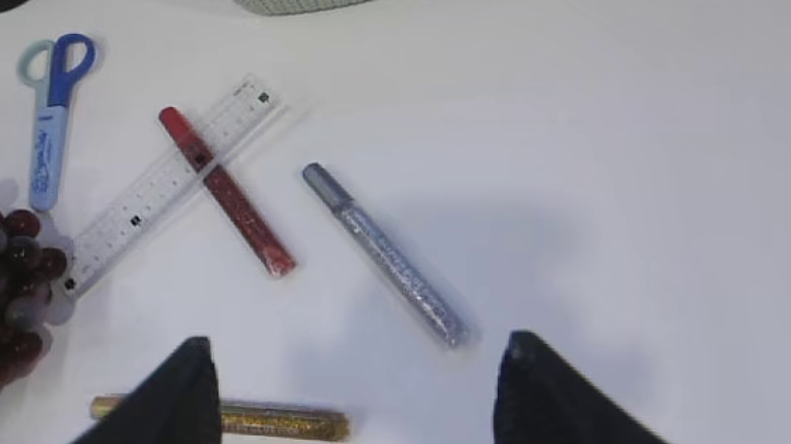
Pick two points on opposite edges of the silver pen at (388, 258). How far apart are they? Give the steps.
Real size ~ 12.7 cm
Opposite edges: (306, 166), (463, 342)
Size in the image = sqrt((463 - 306)**2 + (342 - 166)**2) = 236 px
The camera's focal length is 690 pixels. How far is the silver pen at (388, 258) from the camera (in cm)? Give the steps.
Depth = focal length * real size / size in the image = 690 * 12.7 / 236 = 37.1 cm
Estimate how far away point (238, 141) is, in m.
0.39
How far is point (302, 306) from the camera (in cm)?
36.2
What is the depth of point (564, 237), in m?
0.36
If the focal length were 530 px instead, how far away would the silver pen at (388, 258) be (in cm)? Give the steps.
Depth = focal length * real size / size in the image = 530 * 12.7 / 236 = 28.5 cm
